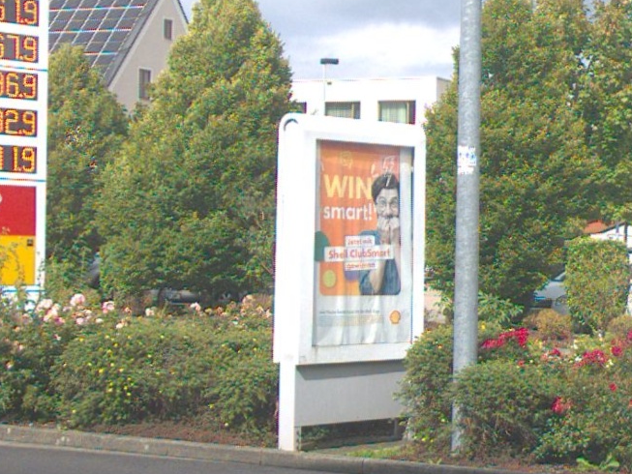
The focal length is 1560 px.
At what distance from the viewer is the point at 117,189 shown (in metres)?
34.5

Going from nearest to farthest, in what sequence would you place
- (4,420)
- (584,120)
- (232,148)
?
1. (4,420)
2. (584,120)
3. (232,148)

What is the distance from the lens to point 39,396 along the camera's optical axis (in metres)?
14.7

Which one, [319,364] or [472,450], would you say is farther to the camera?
[319,364]

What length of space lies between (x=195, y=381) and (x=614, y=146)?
1692 centimetres

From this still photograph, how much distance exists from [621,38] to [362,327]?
1862 cm

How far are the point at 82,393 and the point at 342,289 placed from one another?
2489 millimetres

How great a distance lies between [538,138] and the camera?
1031 inches

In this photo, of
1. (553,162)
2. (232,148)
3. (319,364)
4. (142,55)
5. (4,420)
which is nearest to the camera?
(319,364)

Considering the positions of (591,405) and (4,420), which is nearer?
(591,405)

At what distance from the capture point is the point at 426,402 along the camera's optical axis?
1300cm

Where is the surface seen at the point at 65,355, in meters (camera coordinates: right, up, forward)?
(-2.28, -1.05, 15.03)

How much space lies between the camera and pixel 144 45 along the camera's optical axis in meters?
80.9

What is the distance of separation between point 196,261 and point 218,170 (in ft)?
5.98

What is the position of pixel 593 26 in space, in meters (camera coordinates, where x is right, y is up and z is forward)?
(5.47, 4.00, 30.70)

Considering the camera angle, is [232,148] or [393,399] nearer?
[393,399]

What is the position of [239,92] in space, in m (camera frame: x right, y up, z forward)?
(-1.56, 2.88, 33.29)

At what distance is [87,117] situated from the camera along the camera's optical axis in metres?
39.2

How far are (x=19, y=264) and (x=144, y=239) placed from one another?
50.4ft

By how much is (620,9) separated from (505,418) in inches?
880

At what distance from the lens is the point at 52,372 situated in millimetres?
15069

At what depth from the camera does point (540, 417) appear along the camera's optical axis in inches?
453

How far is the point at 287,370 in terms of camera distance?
13.2 meters
